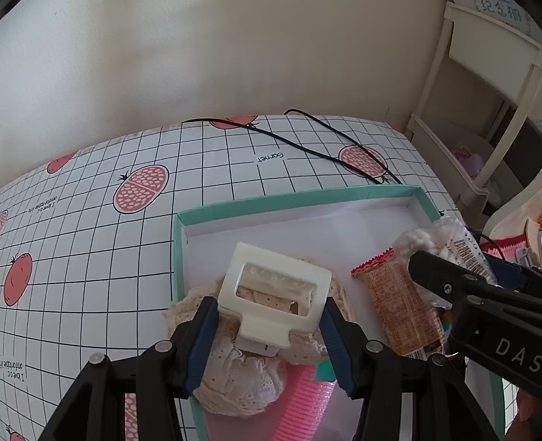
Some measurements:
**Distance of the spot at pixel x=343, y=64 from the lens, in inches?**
Close to 12.3 in.

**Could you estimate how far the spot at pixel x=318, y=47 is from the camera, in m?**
It's about 0.287 m away.

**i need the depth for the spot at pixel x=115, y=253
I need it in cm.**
Looks like 17.0 cm.

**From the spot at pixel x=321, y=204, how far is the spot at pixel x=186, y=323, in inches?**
About 5.6 in, straight-line.

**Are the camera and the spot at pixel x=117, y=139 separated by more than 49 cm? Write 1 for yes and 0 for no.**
0

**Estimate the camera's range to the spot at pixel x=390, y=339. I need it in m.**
0.124 m or so.

